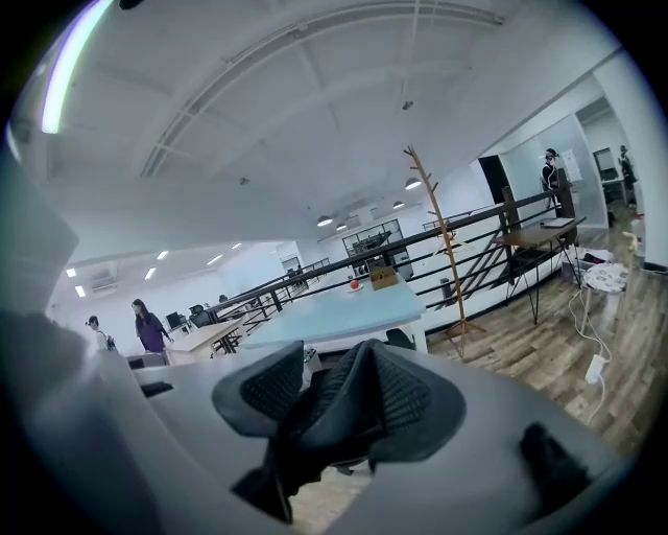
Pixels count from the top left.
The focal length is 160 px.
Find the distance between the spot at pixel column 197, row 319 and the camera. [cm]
249.1

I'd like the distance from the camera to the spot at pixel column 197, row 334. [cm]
172.0

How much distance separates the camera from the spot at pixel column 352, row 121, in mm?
2640

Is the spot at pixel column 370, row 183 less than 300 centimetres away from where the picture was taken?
nope

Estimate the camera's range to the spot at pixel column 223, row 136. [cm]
187.5

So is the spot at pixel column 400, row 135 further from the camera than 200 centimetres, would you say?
yep

